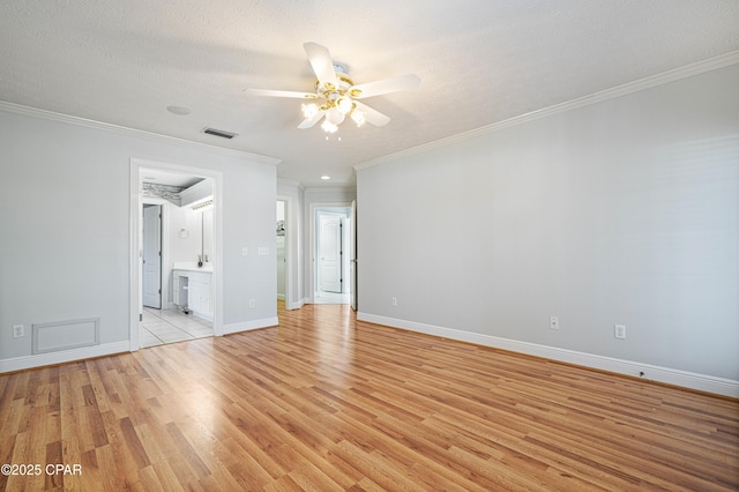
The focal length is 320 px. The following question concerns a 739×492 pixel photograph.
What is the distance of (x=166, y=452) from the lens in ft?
6.27

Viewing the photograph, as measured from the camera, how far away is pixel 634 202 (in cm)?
299

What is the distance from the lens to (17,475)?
173cm

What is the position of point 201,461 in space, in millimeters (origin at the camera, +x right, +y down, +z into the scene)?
(-946, 1212, 1825)

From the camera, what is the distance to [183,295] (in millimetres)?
6488

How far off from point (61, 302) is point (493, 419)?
440 centimetres

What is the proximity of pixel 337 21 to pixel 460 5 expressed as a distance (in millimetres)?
771

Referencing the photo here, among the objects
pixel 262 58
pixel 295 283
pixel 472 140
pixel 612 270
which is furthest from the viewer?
pixel 295 283

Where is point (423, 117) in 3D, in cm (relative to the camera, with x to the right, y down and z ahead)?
(60, -144, 363)

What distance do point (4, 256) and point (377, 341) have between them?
4060 millimetres

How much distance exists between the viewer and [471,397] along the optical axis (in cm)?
262

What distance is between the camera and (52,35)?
220cm

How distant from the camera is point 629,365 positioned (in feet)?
9.80

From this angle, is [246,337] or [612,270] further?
[246,337]

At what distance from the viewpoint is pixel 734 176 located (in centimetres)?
255

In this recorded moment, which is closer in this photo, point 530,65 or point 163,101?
point 530,65

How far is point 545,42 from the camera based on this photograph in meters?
2.34

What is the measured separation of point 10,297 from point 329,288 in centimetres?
661

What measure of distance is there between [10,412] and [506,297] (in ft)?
14.9

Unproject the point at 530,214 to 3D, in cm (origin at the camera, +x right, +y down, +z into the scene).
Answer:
(182, -36, 365)

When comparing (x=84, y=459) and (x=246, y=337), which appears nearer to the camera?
(x=84, y=459)

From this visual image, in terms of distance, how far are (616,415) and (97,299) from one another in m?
5.09

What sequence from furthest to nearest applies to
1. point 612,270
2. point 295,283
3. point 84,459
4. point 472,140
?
point 295,283 > point 472,140 > point 612,270 > point 84,459
